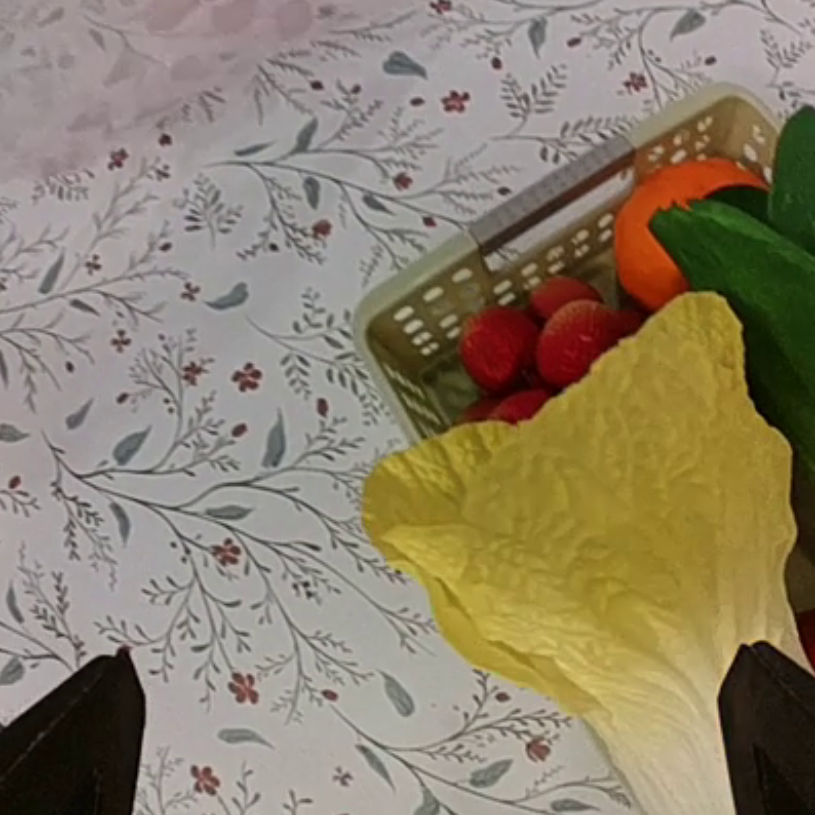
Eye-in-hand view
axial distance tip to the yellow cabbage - 5.7 centimetres.
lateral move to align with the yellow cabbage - 4.0 centimetres right.
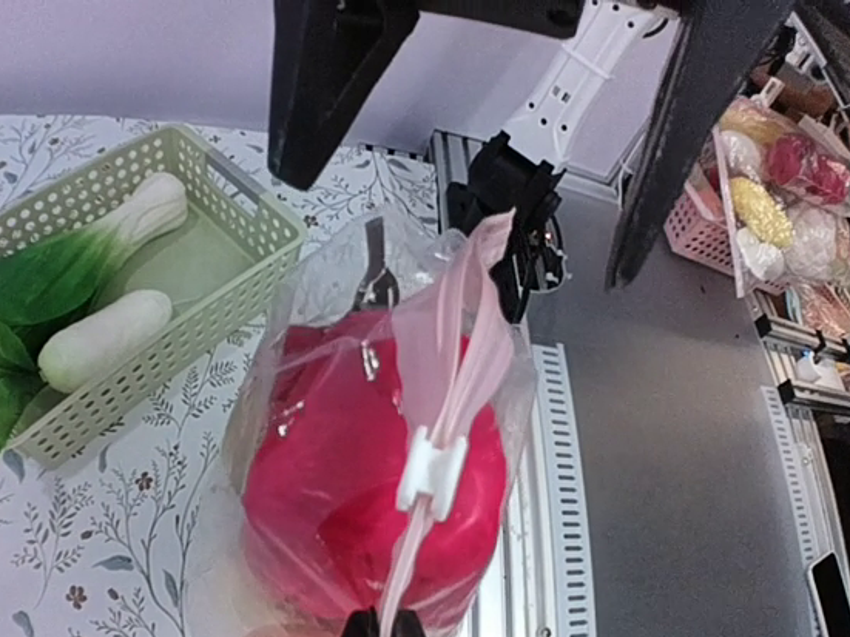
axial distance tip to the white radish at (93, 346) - 25.6 centimetres.
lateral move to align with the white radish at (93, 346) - 21.3 centimetres left.
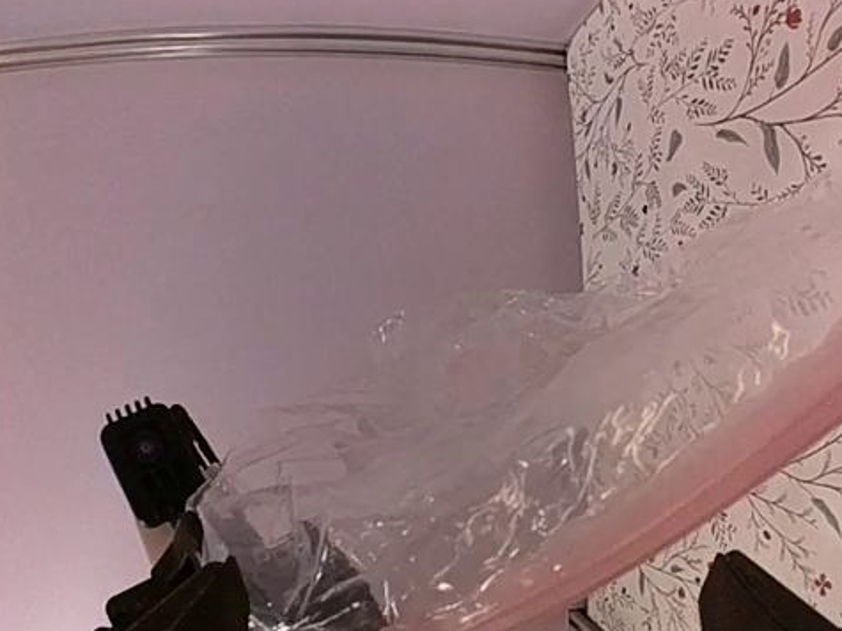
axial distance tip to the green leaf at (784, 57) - 31.1 centimetres.
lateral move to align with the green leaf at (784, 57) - 21.1 centimetres right.
